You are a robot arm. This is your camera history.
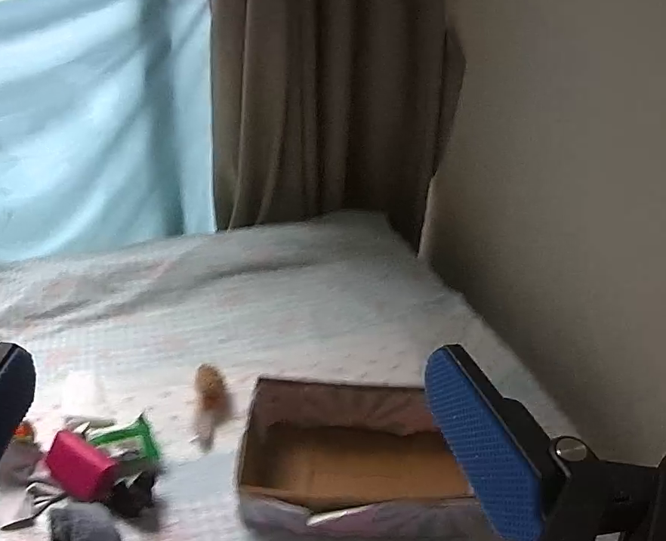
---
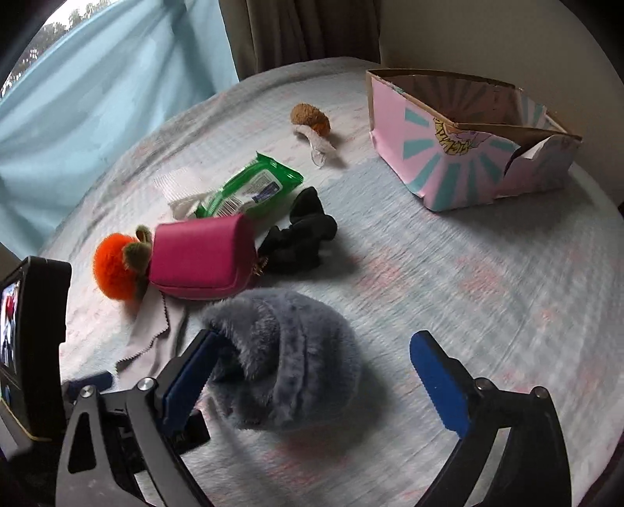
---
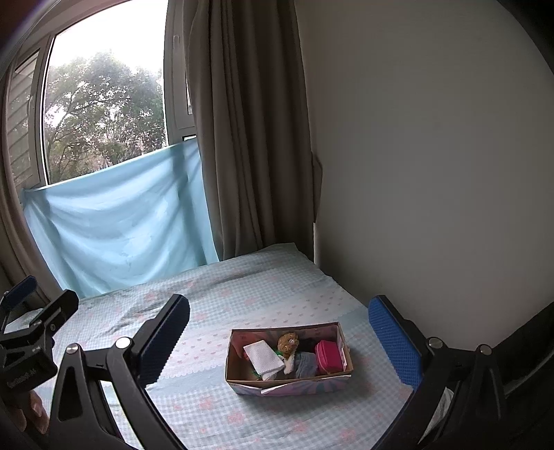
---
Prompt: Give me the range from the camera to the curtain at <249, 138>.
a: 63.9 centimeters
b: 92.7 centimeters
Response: b: 92.7 centimeters

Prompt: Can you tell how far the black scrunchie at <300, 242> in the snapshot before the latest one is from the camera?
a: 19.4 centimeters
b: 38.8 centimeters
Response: a: 19.4 centimeters

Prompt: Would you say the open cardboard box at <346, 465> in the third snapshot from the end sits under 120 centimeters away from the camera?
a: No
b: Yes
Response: b: Yes

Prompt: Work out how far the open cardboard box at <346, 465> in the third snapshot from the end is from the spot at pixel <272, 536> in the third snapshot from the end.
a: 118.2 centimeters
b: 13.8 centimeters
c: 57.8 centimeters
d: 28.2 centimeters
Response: b: 13.8 centimeters

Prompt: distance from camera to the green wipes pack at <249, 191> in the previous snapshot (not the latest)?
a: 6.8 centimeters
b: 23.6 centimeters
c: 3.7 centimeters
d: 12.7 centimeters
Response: b: 23.6 centimeters

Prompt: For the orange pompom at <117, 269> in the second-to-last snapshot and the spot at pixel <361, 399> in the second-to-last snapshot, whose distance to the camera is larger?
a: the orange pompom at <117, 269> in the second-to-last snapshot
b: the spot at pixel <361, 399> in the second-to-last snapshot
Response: a: the orange pompom at <117, 269> in the second-to-last snapshot

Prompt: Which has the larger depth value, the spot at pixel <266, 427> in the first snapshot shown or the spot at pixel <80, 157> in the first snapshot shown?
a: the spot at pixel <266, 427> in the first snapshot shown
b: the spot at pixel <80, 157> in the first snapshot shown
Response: b: the spot at pixel <80, 157> in the first snapshot shown

